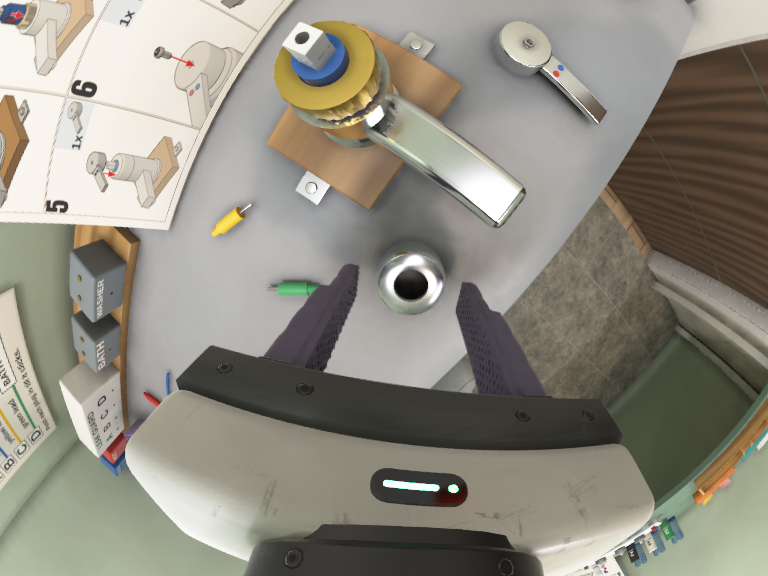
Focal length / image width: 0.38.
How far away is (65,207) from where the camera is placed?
0.136 m

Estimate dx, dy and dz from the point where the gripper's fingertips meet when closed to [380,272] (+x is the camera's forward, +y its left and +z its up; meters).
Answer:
(0.009, 0.020, 0.012)

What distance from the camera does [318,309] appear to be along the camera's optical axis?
0.439 ft

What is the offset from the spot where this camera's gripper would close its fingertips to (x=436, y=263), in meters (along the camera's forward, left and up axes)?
(0.004, -0.021, 0.018)

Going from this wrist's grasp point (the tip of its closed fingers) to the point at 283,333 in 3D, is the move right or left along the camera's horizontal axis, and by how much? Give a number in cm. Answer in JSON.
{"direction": "left", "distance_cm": 5.7}

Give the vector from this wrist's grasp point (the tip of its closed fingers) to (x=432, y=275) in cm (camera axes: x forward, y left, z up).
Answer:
(0.5, -1.8, 1.0)

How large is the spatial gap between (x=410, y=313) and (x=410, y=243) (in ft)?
0.180

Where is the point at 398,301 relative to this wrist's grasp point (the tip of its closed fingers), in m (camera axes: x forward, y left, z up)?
(0.015, 0.007, -0.010)

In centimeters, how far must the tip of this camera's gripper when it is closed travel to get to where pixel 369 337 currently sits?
8.4

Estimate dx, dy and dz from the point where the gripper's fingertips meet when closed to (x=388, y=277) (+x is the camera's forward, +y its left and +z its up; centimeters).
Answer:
(0.8, 1.4, 0.8)

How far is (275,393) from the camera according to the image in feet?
0.219

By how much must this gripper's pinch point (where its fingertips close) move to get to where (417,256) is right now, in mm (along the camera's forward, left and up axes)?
(2, -7, 23)

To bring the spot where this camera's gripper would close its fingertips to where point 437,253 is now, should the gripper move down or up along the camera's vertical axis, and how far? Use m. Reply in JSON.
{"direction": "up", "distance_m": 0.029}

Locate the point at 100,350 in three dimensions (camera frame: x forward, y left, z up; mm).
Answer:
(252, 371, -82)

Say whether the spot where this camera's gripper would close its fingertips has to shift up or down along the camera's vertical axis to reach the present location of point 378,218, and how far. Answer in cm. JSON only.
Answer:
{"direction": "up", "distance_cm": 5.6}

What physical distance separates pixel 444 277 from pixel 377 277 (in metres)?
0.050

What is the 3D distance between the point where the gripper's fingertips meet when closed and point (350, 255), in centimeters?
6.5

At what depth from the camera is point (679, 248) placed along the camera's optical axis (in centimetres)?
72.8

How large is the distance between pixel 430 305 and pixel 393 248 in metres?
0.053

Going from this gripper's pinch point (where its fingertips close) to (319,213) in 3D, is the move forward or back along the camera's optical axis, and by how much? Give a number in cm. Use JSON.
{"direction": "forward", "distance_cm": 2.6}
